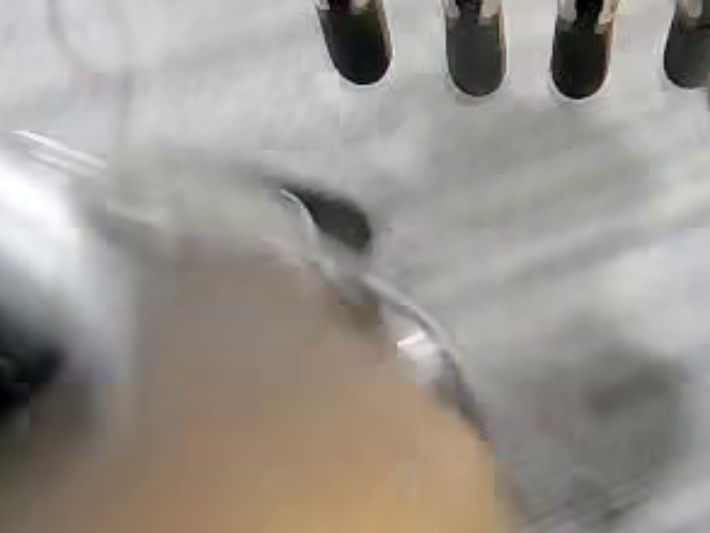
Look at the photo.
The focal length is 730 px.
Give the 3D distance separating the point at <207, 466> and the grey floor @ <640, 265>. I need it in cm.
About 49.0 cm.
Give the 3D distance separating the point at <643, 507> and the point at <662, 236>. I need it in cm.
About 21.9 cm.
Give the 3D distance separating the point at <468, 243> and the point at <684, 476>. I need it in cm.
About 25.8 cm.
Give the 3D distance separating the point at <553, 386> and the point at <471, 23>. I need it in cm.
About 44.9 cm.
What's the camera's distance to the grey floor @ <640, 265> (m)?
About 0.568 m.
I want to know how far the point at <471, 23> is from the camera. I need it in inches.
About 6.6 in.
